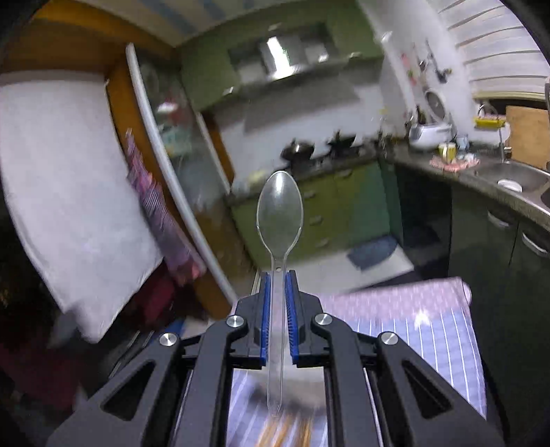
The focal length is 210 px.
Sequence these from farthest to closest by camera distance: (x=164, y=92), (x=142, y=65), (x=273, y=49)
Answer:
(x=273, y=49)
(x=164, y=92)
(x=142, y=65)

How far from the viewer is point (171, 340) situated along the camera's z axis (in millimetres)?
62

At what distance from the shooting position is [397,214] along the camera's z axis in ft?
4.78

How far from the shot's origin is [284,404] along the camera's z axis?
281 mm

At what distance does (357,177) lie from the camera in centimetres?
157.3

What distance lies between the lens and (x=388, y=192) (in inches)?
60.17

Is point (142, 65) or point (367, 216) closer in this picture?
point (142, 65)

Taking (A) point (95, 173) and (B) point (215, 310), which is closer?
(A) point (95, 173)

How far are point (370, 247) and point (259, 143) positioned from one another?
4.794 ft

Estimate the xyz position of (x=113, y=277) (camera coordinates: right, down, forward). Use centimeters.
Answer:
(-82.4, 26.8, 83.6)

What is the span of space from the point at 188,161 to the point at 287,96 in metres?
1.19

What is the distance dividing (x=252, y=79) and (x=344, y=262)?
1.97 meters

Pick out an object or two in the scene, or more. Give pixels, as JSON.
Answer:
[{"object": "clear plastic spoon", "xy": [280, 213]}]

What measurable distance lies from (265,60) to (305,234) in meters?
1.61

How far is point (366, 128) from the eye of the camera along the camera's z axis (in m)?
1.89

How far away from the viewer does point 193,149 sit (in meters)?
1.49

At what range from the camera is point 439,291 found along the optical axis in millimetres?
363

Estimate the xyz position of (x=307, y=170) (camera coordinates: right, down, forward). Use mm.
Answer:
(258, -430, 1681)
